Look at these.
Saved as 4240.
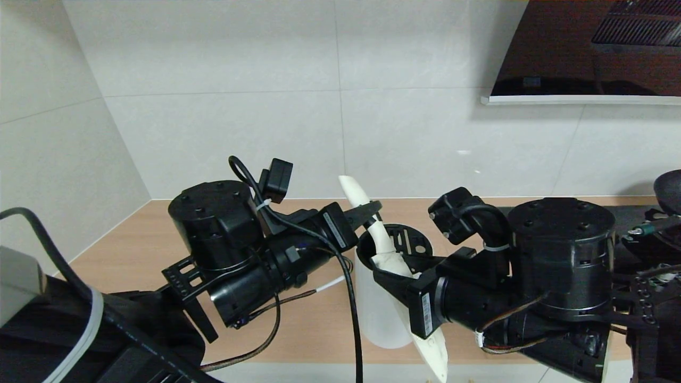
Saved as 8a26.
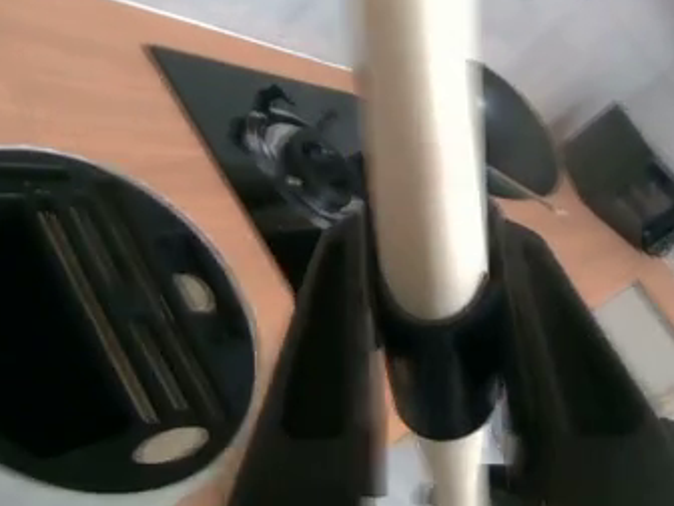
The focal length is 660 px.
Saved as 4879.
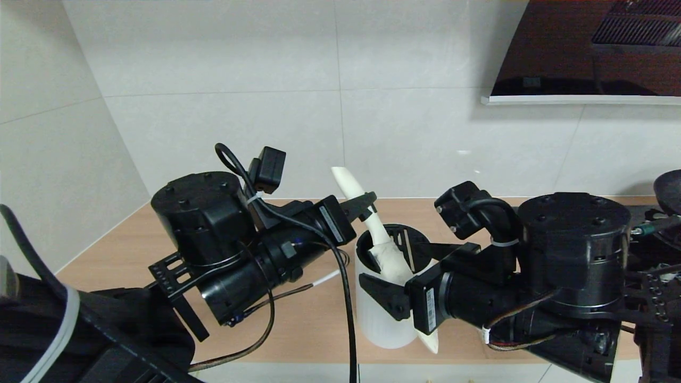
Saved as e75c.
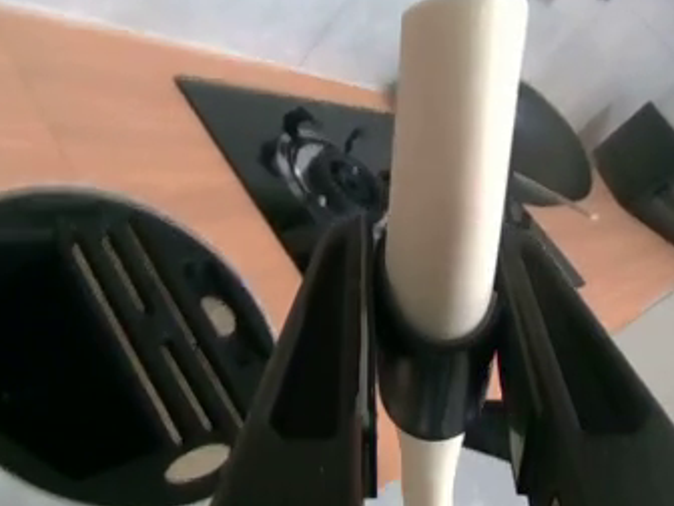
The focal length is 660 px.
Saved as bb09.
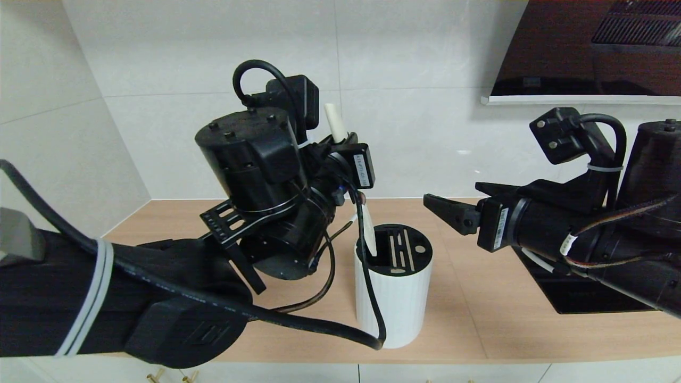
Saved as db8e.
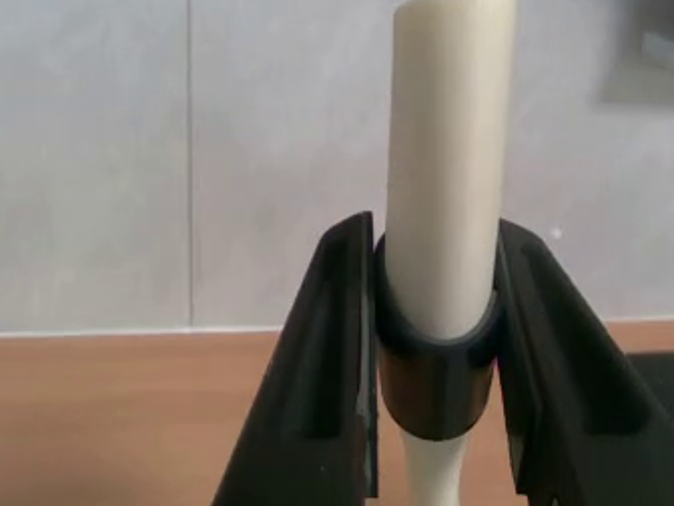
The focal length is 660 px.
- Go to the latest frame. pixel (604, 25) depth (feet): 2.0
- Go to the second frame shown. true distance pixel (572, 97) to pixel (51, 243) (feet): 6.1
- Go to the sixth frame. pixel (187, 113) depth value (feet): 2.1
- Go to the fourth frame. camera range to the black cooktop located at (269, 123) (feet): 2.8
